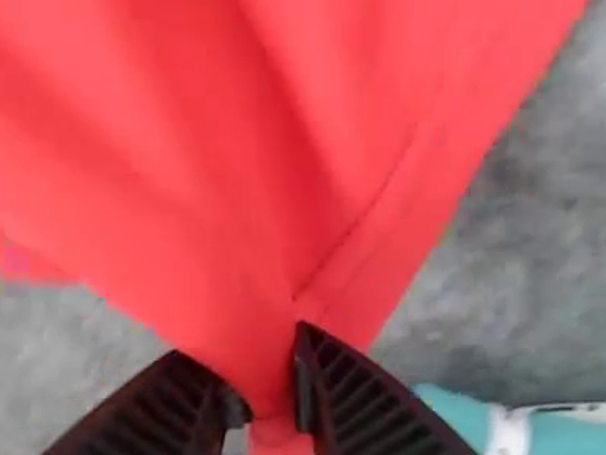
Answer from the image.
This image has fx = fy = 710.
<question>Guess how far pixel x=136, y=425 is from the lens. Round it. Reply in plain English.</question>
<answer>Relative to the camera, pixel x=136, y=425 sits at a depth of 10 cm.</answer>
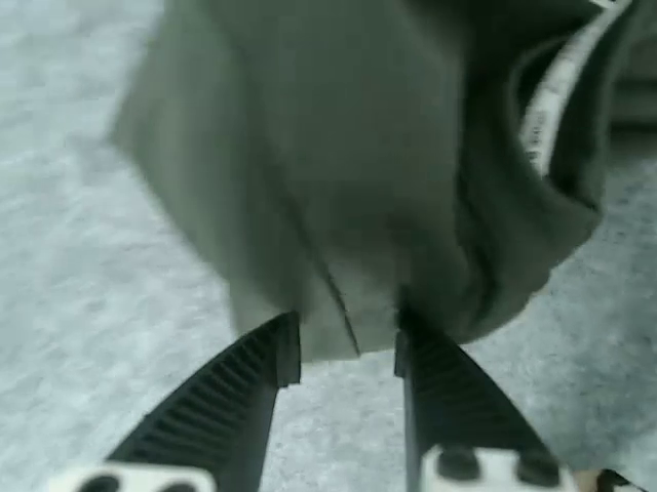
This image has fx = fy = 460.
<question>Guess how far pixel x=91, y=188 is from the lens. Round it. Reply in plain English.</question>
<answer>Relative to the camera, pixel x=91, y=188 sits at a depth of 18 cm.</answer>
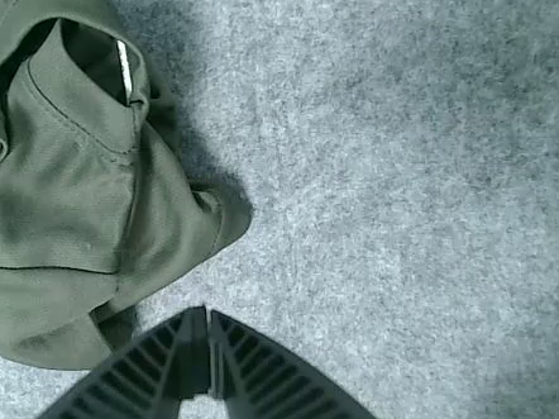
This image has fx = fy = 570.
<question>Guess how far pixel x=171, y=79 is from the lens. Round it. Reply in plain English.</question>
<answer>Relative to the camera, pixel x=171, y=79 sits at a depth of 25 cm.</answer>
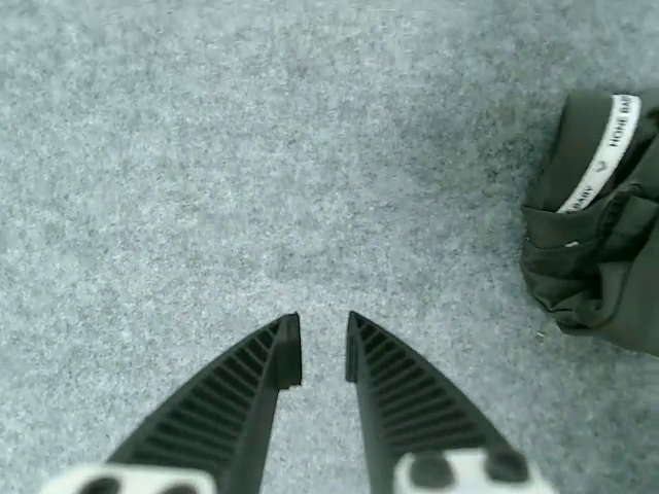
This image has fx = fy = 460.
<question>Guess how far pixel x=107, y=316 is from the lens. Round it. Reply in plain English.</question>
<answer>Relative to the camera, pixel x=107, y=316 sits at a depth of 26 cm.</answer>
